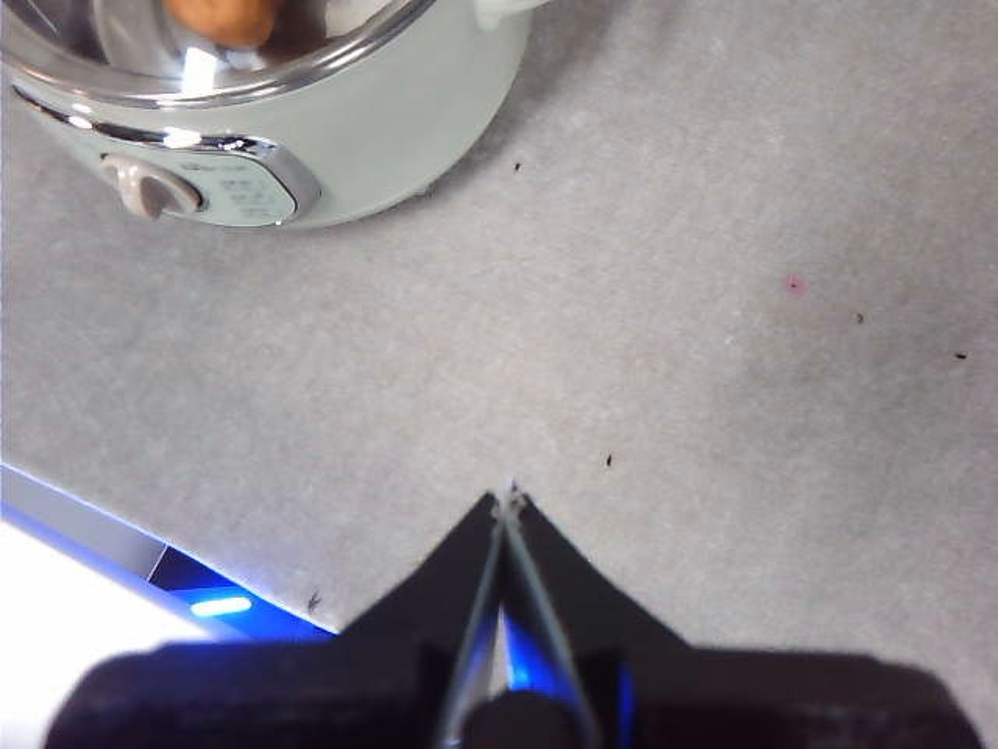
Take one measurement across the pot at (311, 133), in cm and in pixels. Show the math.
True size ~ 19.7 cm
Edge pixels: (35, 114), (495, 114)
Size in pixels = 495 - 35 = 460 px
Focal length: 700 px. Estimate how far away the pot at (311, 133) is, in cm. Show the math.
Distance = focal length * true size / size in pixels = 700 * 19.7 / 460 = 30.0 cm
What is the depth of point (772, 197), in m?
0.38
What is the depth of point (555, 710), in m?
0.07
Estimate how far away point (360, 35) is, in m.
0.25
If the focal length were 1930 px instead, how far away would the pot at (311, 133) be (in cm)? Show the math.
Distance = focal length * true size / size in pixels = 1930 * 19.7 / 460 = 82.7 cm
